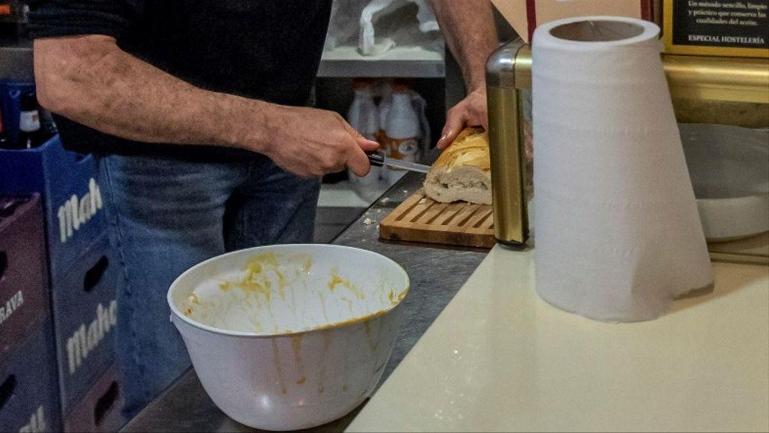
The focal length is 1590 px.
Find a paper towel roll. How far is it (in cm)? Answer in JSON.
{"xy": [611, 173], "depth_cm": 149.6}
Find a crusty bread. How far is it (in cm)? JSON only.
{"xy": [462, 170], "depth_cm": 204.0}
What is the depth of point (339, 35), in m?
3.025
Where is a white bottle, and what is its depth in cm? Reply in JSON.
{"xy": [364, 124], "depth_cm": 309.9}
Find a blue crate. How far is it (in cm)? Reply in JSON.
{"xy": [84, 320], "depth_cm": 294.6}
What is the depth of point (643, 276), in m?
1.527
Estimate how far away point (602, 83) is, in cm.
148.1
